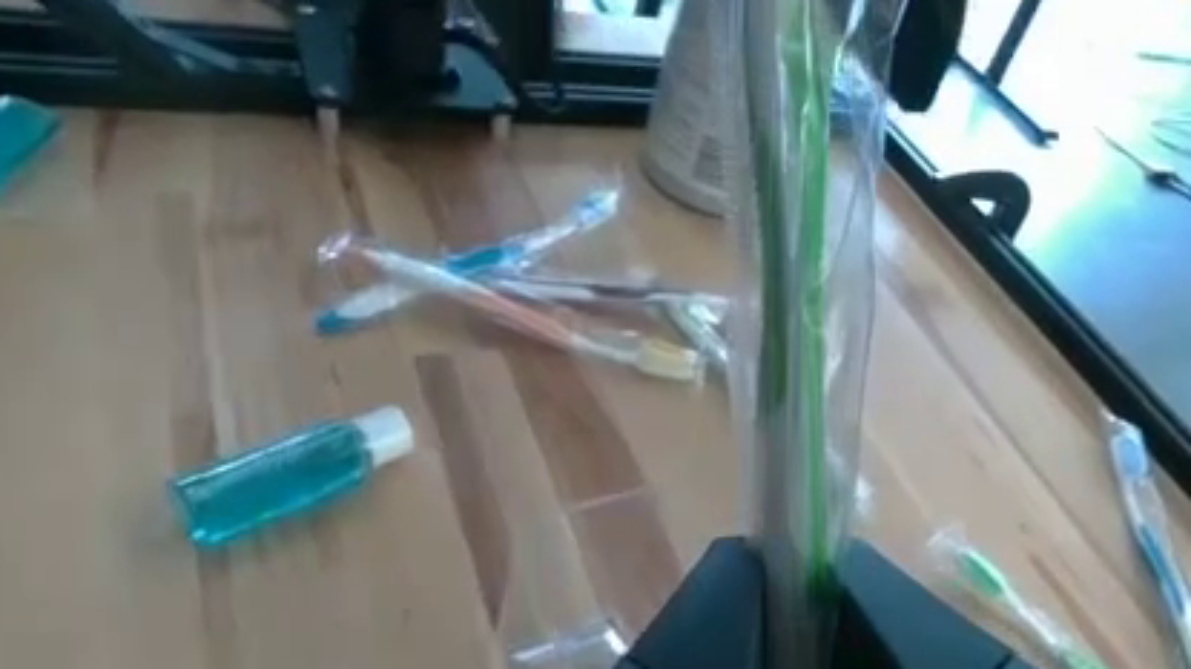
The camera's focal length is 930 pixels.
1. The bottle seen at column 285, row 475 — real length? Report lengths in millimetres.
92
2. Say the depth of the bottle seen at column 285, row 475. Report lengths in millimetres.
367
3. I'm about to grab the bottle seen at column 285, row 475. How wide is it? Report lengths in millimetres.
32
